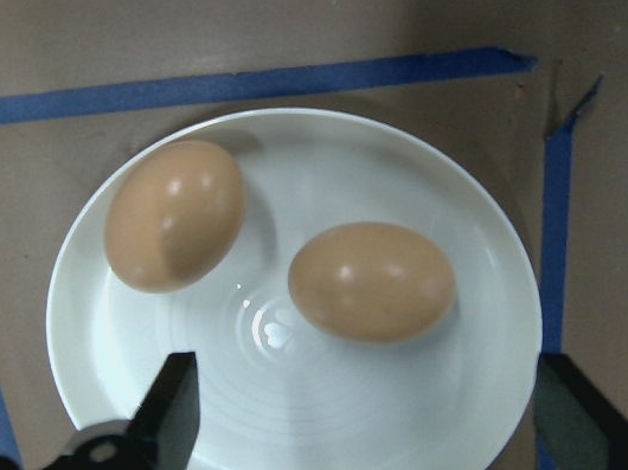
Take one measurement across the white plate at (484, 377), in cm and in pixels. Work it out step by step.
True span ~ 17.5 cm
Opposite edges: (49, 290), (537, 290)
Apparent span = 537 - 49 = 488 px
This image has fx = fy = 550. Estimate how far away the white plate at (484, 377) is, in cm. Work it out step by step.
Distance from the camera = focal length * true span / apparent span = 550 * 17.5 / 488 = 19.7 cm
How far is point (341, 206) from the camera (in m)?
0.20
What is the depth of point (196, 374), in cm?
14.0
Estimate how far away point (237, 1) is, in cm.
18.5
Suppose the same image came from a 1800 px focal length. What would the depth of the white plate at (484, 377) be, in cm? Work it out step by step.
Distance from the camera = focal length * true span / apparent span = 1800 * 17.5 / 488 = 64.5 cm
